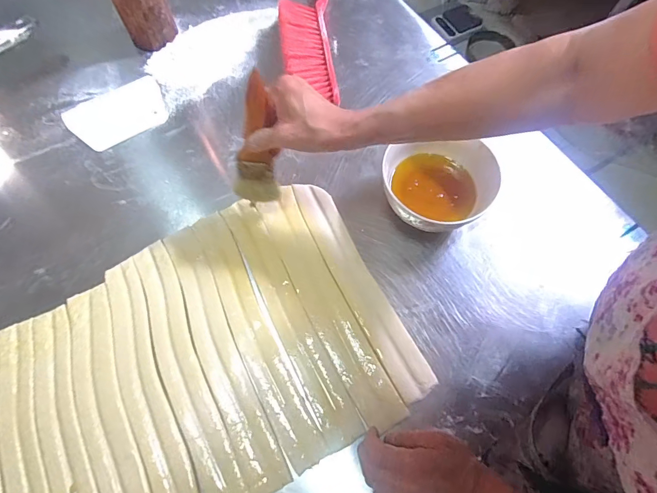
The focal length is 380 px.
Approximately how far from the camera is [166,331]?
1.582 feet

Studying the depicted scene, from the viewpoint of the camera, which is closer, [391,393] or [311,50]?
[391,393]

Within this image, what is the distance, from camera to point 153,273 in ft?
1.675

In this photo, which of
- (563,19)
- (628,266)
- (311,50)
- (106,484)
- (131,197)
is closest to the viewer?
(628,266)

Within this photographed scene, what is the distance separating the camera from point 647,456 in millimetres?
217

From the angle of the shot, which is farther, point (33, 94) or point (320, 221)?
point (33, 94)

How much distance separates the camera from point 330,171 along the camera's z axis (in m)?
0.572

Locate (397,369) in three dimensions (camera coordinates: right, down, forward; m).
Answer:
(0.083, 0.148, 0.465)

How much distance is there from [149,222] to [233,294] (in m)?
0.170

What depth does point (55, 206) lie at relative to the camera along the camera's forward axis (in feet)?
1.839

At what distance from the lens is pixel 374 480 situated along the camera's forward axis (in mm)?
388

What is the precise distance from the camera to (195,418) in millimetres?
444

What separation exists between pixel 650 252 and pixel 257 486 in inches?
16.43

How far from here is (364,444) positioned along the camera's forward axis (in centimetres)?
40.5

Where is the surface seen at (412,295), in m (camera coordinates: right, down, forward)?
(0.110, 0.064, 0.508)

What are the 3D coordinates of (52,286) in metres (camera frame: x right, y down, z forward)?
(-0.371, 0.053, 0.517)

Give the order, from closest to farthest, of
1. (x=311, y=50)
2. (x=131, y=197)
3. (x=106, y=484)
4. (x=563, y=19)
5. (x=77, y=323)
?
(x=106, y=484) < (x=77, y=323) < (x=131, y=197) < (x=311, y=50) < (x=563, y=19)

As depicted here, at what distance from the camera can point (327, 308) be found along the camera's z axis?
497 millimetres

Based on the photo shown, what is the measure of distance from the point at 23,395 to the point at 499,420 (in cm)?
56.3

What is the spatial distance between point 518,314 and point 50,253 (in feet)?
2.094

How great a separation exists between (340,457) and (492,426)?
0.591 feet

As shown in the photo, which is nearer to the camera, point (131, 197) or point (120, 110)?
point (131, 197)

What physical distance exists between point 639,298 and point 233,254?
1.418ft
